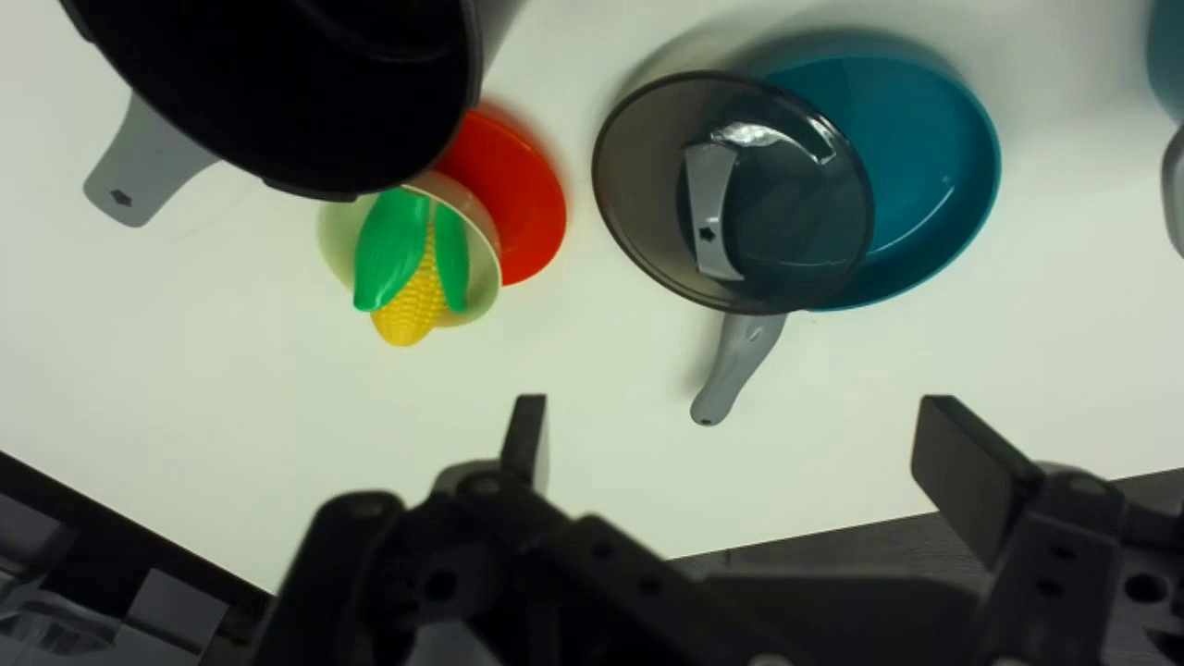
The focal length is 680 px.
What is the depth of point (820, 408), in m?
0.38
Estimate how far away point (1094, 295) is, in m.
0.30
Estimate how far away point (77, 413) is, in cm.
49.7
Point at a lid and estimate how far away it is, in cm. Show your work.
Pixel: (729, 178)
Edge pixels: (599, 139), (867, 248)
Span in pixels = √((867 − 599)² + (248 − 139)²) = 289 px
Physical span ≈ 11.5 cm
Depth = focal length × physical span ÷ span in pixels = 680 × 11.5 ÷ 289 = 27.1 cm
